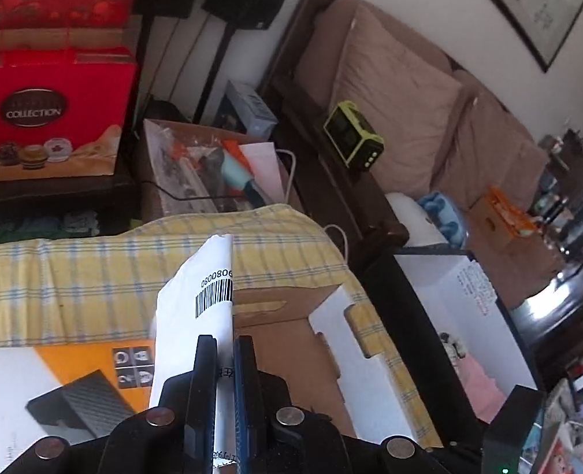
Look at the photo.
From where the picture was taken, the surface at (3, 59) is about fourteen inches away.
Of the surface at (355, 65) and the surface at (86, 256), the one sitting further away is the surface at (355, 65).
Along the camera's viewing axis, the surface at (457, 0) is forty-four inches out.
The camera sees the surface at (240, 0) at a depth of twenty-eight inches.
